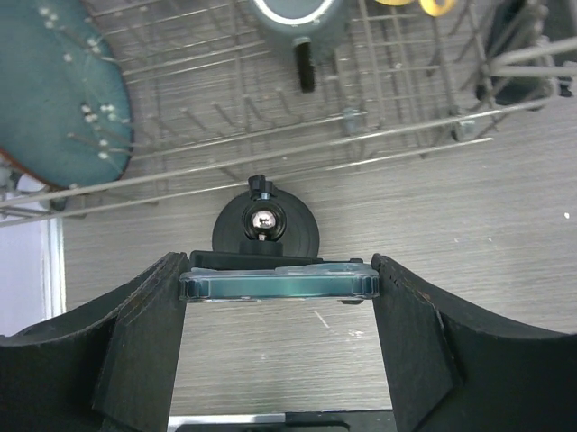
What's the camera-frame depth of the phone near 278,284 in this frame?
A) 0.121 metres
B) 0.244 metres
A
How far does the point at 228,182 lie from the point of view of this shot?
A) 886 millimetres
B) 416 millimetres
B
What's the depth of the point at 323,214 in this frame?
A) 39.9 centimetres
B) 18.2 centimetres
A
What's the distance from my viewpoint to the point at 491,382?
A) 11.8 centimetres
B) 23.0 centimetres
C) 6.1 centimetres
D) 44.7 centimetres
C
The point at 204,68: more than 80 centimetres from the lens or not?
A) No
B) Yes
A
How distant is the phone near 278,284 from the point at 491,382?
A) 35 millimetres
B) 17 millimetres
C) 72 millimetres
C
